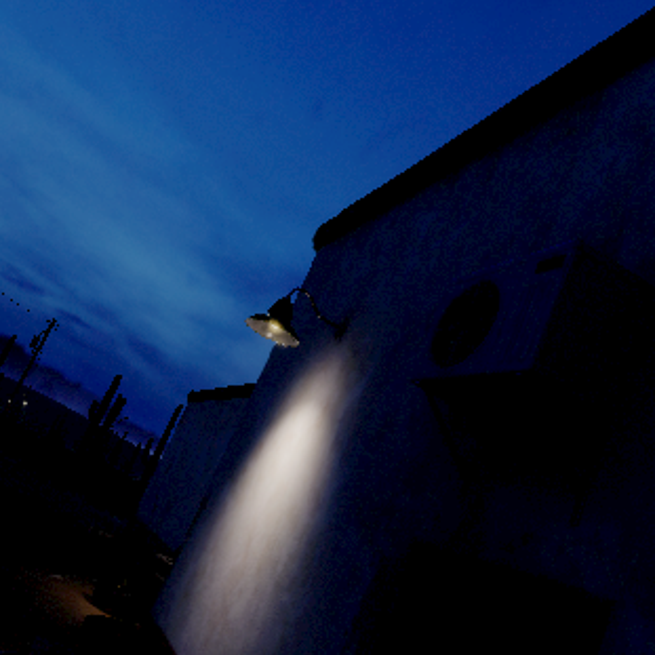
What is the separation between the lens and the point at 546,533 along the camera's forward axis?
2.62m

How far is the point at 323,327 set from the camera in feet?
19.4

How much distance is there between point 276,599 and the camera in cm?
412

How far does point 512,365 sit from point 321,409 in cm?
262

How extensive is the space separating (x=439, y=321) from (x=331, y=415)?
180cm

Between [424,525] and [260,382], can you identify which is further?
[260,382]

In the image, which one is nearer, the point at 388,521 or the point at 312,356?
the point at 388,521

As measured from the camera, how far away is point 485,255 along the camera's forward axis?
13.4 feet

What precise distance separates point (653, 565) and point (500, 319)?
989mm

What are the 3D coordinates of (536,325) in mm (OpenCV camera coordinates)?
(718, -3, 2567)

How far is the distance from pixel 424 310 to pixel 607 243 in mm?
1369

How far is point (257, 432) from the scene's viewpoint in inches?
237

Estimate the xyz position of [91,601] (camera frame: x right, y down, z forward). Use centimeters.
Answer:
(-330, 384, 893)

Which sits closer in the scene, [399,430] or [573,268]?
[573,268]

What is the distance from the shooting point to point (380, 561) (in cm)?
341

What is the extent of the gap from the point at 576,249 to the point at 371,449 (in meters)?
1.87

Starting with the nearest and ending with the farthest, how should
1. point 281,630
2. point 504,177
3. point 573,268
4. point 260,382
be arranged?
point 573,268, point 281,630, point 504,177, point 260,382

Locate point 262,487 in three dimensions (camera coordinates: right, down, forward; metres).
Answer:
(-0.53, 1.26, 5.26)

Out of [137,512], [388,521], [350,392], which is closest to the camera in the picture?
[388,521]

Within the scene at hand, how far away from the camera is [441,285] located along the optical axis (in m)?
4.39

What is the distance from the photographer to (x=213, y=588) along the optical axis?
5069mm

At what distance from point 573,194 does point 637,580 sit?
6.63 ft

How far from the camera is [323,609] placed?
362cm
